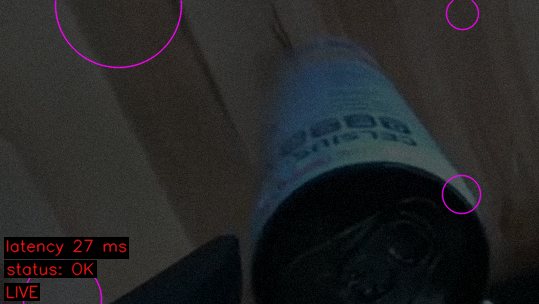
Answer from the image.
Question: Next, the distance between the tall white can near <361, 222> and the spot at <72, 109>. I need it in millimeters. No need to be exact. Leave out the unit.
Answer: 192

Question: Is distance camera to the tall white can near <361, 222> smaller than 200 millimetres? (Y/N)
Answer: Y

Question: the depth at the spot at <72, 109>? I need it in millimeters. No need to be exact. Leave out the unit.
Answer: 286

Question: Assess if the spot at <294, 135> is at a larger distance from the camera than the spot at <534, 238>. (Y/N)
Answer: N

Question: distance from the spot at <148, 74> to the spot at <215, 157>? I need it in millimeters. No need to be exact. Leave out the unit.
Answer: 49

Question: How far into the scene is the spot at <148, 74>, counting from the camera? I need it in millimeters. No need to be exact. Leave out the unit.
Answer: 279

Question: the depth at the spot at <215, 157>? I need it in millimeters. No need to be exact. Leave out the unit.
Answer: 292

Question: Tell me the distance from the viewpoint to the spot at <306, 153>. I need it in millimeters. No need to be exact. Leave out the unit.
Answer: 140

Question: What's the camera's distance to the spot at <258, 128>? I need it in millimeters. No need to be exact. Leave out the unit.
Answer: 286

